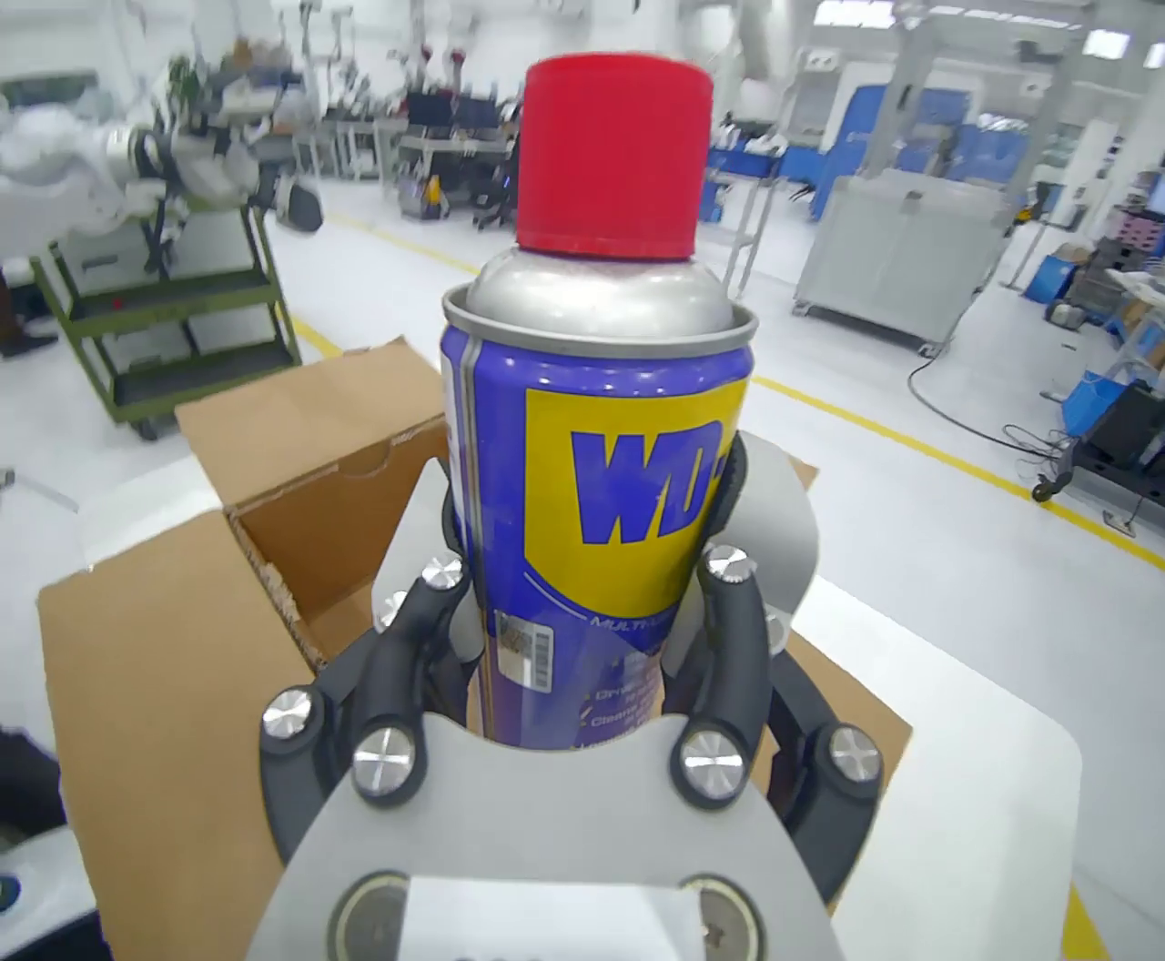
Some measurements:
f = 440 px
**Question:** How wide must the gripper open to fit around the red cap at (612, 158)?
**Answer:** I'd estimate 3.1 cm.

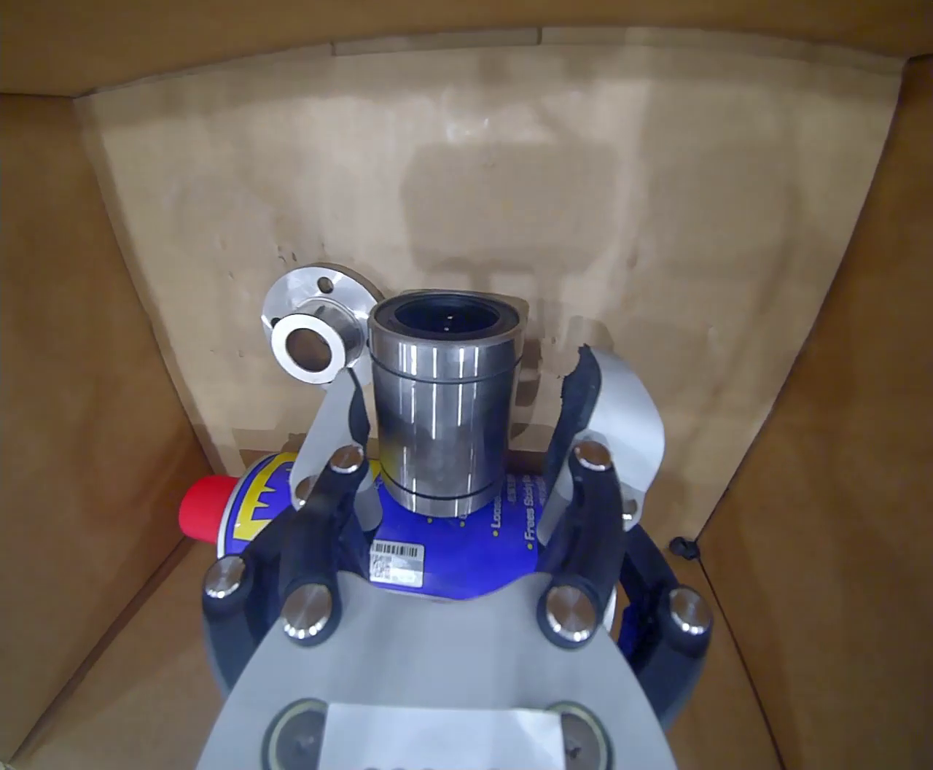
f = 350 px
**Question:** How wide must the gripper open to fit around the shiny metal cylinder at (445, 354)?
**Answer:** I'd estimate 4.3 cm.

